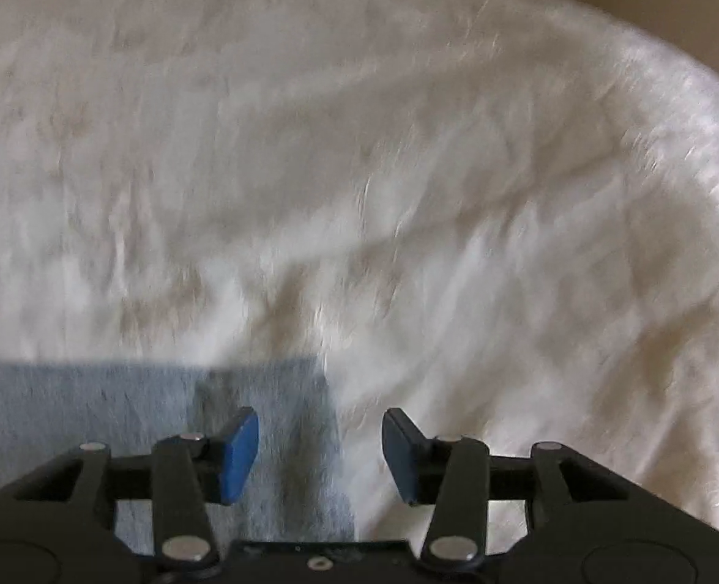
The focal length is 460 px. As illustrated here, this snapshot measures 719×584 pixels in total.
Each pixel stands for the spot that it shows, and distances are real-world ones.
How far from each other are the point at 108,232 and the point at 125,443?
129 millimetres

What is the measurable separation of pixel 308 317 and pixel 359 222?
0.069 metres

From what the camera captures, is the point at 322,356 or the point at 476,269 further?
the point at 476,269

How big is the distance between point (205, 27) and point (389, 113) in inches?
8.65

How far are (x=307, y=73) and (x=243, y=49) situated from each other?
0.238ft

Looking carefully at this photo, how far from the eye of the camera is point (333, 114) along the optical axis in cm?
31.0

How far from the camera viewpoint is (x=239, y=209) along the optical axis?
0.833ft

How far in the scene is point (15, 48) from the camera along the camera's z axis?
1.111 feet

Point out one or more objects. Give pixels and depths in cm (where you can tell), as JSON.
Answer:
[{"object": "white embroidered bedspread", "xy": [309, 150], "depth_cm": 28.6}, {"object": "pants", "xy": [63, 444]}]

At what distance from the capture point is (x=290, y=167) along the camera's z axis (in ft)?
0.904

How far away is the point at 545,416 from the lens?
0.207 m

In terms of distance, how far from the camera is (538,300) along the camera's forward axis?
24.5 cm

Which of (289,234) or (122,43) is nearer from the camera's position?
(289,234)

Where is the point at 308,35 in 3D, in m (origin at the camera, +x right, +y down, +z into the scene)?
(-0.043, -0.242, 0.377)

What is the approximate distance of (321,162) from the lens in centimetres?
28.1

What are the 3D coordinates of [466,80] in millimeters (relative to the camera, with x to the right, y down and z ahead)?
(94, -182, 356)

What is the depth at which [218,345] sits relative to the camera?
207 mm
